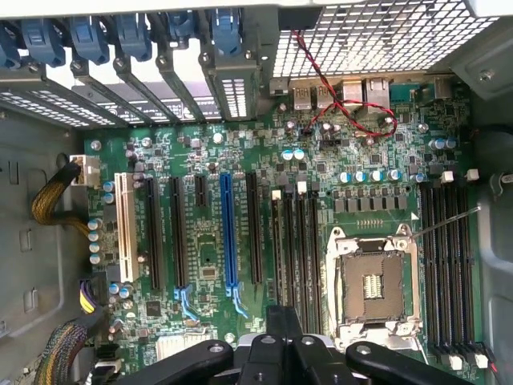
I'm about to grab the socket. How wide is it? 2.0 inches
